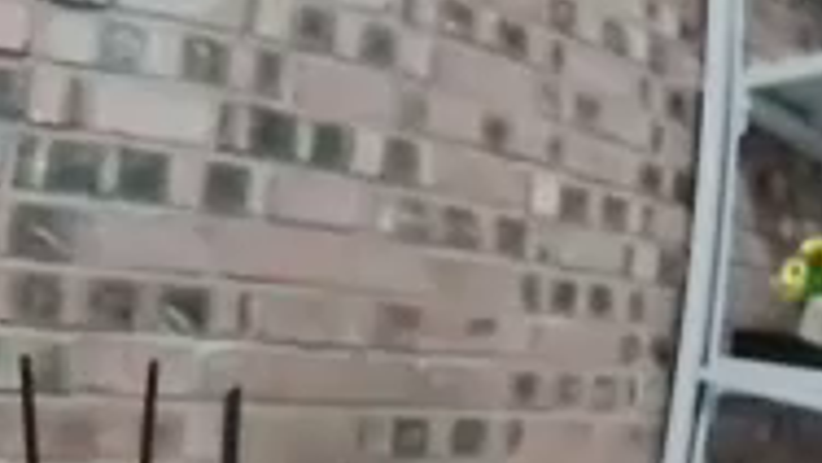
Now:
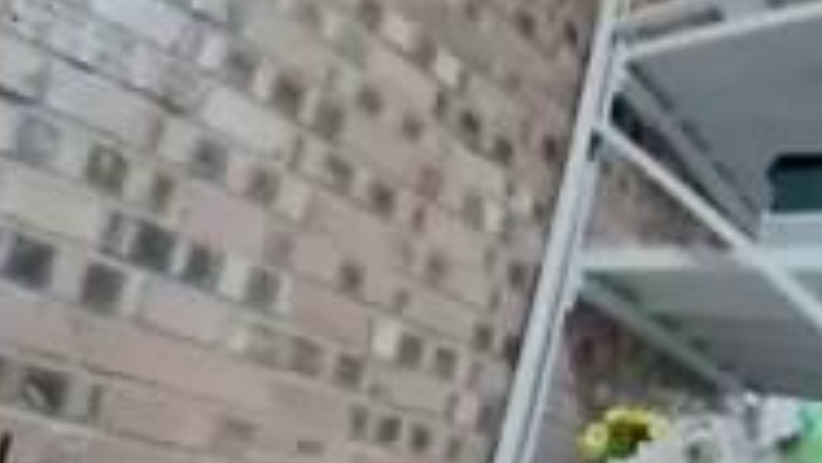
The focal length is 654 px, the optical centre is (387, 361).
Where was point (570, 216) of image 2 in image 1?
[725, 30]
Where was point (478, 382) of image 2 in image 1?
[654, 230]
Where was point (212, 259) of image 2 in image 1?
[340, 136]
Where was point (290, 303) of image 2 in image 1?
[435, 171]
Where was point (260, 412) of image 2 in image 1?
[422, 295]
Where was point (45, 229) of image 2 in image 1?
[153, 137]
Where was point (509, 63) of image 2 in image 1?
out of view
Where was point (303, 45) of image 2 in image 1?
out of view
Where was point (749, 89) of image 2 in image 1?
out of view
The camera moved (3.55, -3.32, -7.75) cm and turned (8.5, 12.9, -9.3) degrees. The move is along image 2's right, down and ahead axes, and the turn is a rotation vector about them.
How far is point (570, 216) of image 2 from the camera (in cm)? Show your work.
In image 1: (725, 30)
Lens distortion: too large to triangulate
Estimated depth ≈ 102.6 cm
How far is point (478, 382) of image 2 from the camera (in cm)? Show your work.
In image 1: (654, 230)
Lens distortion: too large to triangulate
Estimated depth ≈ 101.0 cm
